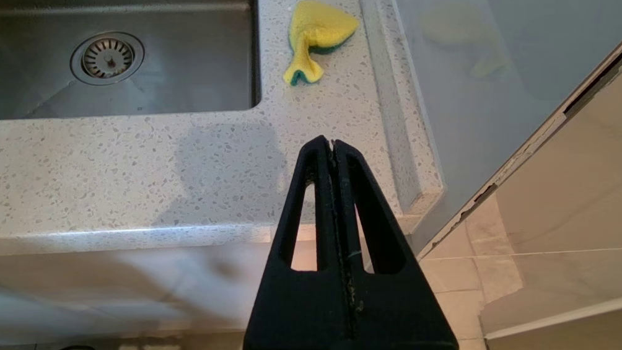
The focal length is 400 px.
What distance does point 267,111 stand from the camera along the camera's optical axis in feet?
1.088

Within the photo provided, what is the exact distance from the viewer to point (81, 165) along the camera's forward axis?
0.993ft

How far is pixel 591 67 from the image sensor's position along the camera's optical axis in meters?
0.142

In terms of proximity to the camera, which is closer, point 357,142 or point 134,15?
point 357,142

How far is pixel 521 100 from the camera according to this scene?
0.601 feet

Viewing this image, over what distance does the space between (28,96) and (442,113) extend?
0.614 metres

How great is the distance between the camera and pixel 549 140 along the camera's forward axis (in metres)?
0.177

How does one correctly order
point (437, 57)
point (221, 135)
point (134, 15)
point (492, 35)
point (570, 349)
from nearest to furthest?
point (492, 35), point (437, 57), point (221, 135), point (134, 15), point (570, 349)

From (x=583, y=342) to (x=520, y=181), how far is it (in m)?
0.707

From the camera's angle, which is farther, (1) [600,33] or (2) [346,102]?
(2) [346,102]

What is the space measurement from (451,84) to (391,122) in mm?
70

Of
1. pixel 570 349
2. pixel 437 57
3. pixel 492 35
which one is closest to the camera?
pixel 492 35

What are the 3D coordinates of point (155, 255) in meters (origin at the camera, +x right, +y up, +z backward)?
(-0.138, -0.071, -0.348)

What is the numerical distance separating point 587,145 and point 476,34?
0.078 metres

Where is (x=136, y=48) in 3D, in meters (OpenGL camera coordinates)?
(-0.289, 0.210, -0.641)

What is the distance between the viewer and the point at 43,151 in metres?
0.308

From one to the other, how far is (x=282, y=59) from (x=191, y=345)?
0.824 meters

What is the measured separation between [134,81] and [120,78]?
0.023 meters

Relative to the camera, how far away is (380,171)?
31.3 cm

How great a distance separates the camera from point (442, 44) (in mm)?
257

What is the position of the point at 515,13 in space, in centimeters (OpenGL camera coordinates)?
(9.3, 7.3, -18.2)

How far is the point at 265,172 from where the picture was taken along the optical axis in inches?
12.06
